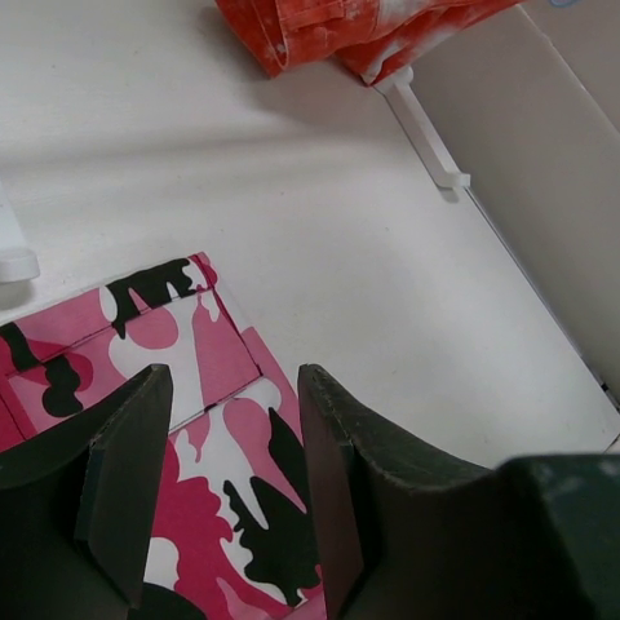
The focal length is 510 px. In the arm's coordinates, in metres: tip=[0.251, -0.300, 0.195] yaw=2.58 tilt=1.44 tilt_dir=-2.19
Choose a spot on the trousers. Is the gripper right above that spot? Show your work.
Trousers: at (165, 317)
Going straight down, the gripper lands at: (105, 493)
Error right in the picture ≈ 0.017 m
Error up in the picture ≈ 0.105 m
Picture right, in the arm's axes = (cos(yaw), sin(yaw)) = (cos(2.58), sin(2.58)) = (-0.846, 0.533)
Picture up, in the arm's axes = (-sin(yaw), cos(yaw)) = (-0.533, -0.846)
Move = error right × picture right + error up × picture up = 0.017 × (-0.846, 0.533) + 0.105 × (-0.533, -0.846) = (-0.070, -0.080) m
Goal = tip + move = (0.251, -0.300) + (-0.070, -0.080) = (0.181, -0.380) m
Length of the move = √((-0.070)² + (-0.080)²) = 0.106 m
Lined up (within 0.02 m)? 0.106 ≥ 0.02, so no
